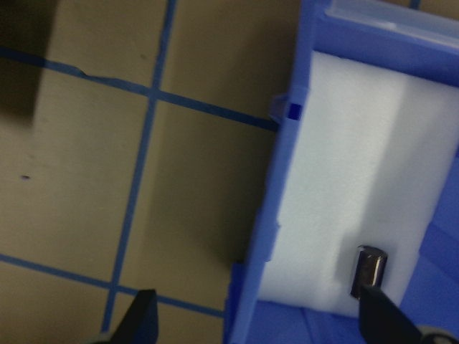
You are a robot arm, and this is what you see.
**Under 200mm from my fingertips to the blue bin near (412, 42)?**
no

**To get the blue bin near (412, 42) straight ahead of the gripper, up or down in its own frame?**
up

